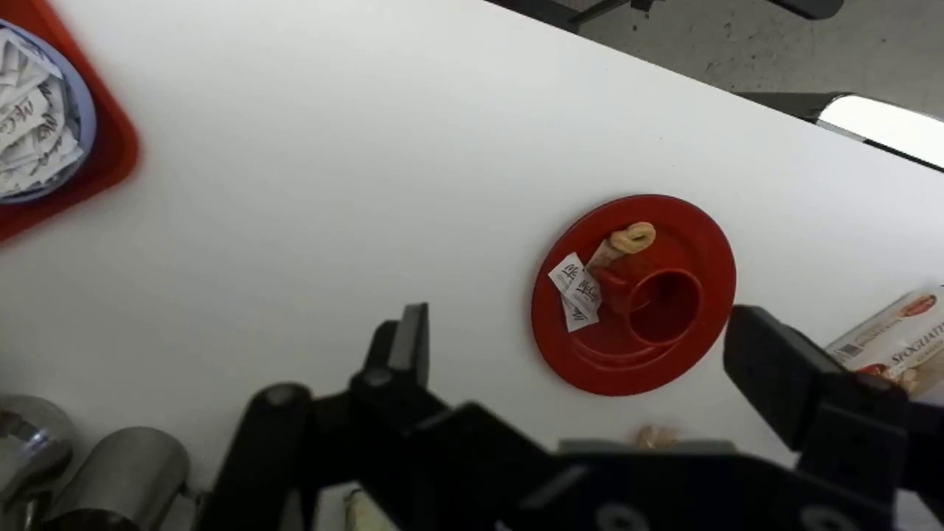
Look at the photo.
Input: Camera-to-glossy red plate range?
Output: 68.6 cm.
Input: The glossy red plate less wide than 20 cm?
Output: No.
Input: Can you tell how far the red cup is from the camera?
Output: 65.8 cm.
